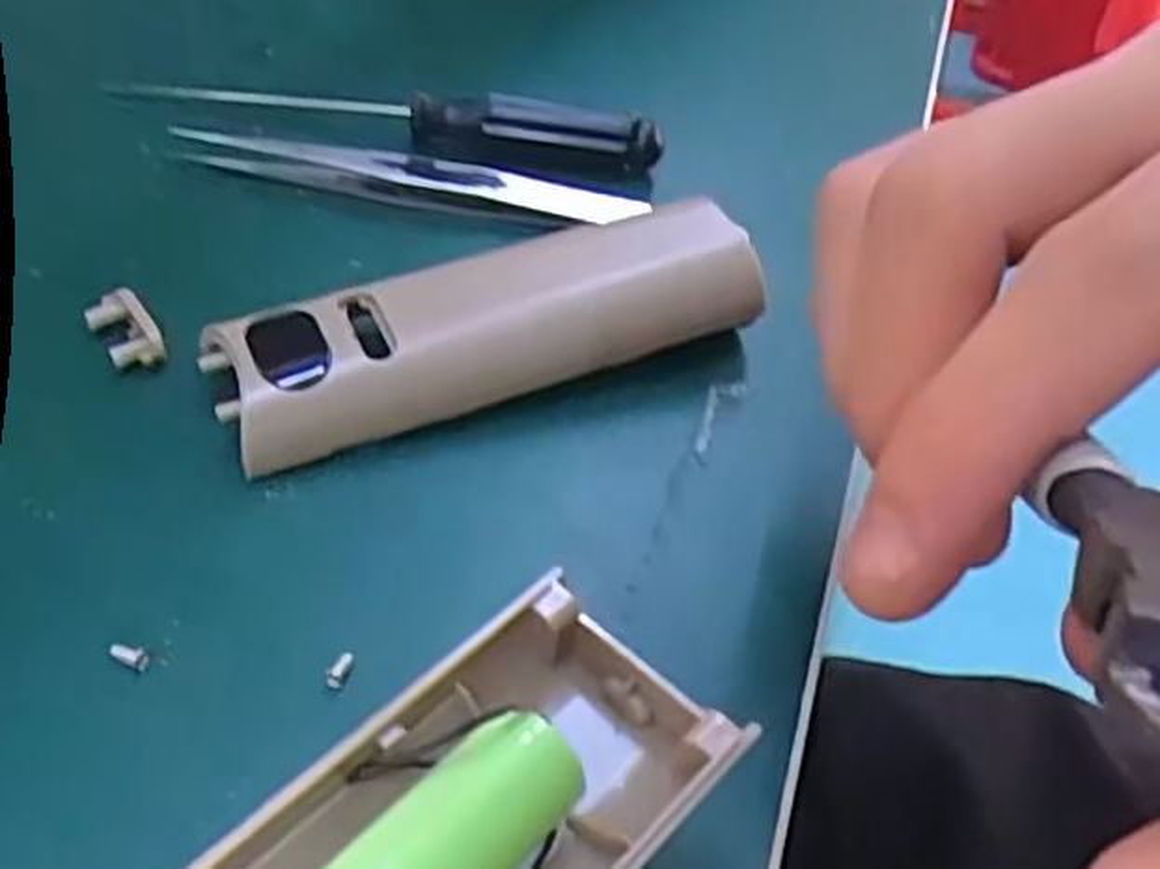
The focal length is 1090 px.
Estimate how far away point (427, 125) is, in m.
0.26
